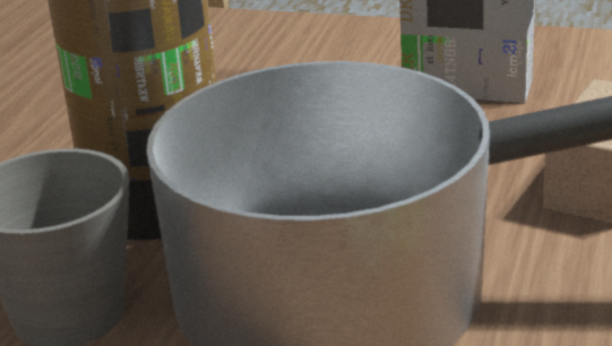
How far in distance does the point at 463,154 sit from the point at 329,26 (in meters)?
0.354

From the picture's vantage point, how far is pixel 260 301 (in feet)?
1.782

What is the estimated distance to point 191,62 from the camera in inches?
25.63

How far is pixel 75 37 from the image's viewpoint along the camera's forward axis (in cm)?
63.4

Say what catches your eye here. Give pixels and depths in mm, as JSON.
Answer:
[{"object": "pot", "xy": [358, 158], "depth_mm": 684}, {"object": "cup", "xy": [59, 262], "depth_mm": 567}]

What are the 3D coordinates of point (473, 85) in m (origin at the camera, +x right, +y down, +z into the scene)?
(0.116, -0.061, 0.816)

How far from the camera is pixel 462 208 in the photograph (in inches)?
21.61

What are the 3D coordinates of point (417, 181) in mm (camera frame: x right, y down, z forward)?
(64, 5, 670)

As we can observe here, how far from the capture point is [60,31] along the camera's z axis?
25.25 inches

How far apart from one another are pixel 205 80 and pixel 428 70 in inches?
8.30

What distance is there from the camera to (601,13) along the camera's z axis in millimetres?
2646

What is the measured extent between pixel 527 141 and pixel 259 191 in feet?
0.581

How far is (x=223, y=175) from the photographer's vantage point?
666mm

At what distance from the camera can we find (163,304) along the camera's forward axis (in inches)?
24.80
